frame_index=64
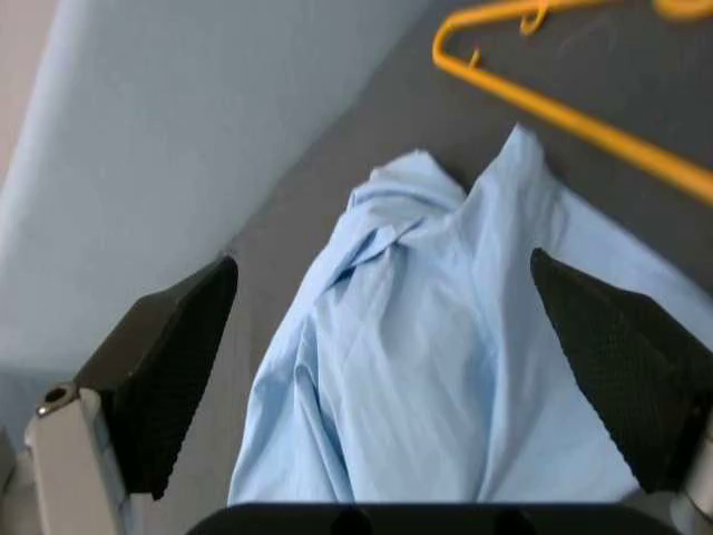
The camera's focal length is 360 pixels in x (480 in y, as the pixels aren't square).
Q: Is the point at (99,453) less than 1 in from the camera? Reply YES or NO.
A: NO
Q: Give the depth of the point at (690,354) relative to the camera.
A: 2.9 in
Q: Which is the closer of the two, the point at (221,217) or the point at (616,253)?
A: the point at (616,253)
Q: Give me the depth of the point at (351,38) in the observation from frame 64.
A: 20.1 in
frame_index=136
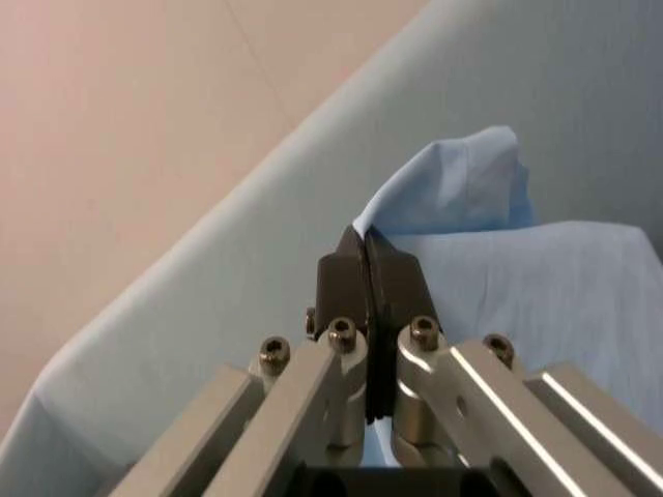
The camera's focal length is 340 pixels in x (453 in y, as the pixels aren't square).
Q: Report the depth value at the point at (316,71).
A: 24.0 in
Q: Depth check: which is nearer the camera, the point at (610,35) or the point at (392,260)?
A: the point at (392,260)
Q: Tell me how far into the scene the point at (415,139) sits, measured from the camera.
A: 18.7 in
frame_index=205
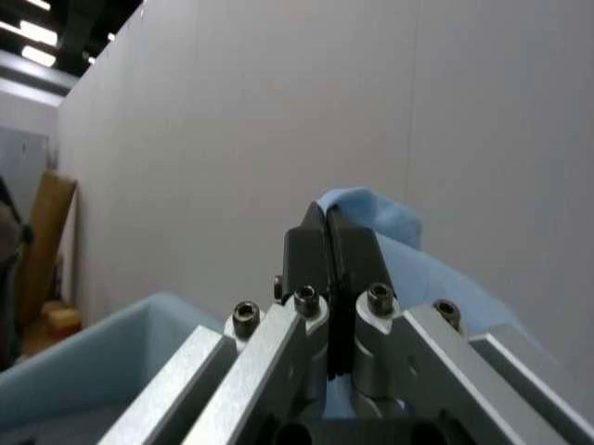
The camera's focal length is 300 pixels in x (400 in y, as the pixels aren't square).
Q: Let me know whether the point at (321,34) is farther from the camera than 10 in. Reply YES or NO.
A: YES
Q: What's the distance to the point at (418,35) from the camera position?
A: 25.3 in
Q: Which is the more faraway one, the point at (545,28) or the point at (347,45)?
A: the point at (347,45)
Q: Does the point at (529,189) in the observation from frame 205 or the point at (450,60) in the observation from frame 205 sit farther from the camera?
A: the point at (450,60) in the observation from frame 205
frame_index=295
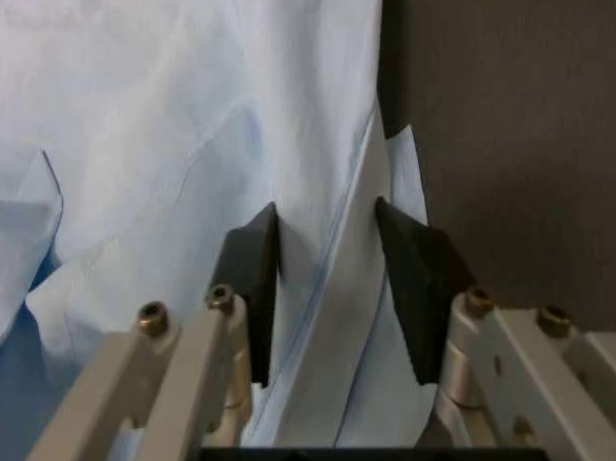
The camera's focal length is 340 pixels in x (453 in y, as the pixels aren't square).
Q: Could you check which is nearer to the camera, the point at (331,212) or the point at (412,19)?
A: the point at (331,212)
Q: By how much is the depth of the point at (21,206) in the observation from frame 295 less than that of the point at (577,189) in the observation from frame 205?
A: 10.2 in
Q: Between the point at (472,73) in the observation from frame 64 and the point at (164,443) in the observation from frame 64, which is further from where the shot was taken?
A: the point at (472,73) in the observation from frame 64
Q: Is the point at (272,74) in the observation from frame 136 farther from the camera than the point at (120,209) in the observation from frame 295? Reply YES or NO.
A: YES
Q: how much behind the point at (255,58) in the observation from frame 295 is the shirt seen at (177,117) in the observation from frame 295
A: 1.5 in
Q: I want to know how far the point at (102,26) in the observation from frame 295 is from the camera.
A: 7.9 in
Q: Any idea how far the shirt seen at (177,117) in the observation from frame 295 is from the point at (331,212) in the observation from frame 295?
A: 4.0 in
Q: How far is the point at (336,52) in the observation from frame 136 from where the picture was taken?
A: 23.1 in
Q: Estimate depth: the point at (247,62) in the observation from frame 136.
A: 25.0 in
